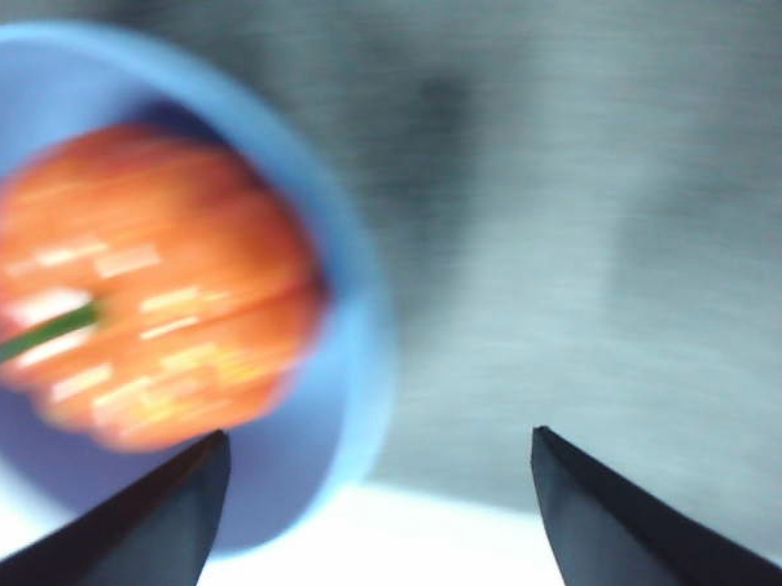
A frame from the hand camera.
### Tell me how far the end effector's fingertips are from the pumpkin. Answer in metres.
0.065m away.

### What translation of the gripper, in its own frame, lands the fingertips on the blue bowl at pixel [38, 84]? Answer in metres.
It's 0.084m to the left, 0.072m up and 0.050m forward in the gripper's frame.

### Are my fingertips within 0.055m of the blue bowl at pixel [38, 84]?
no

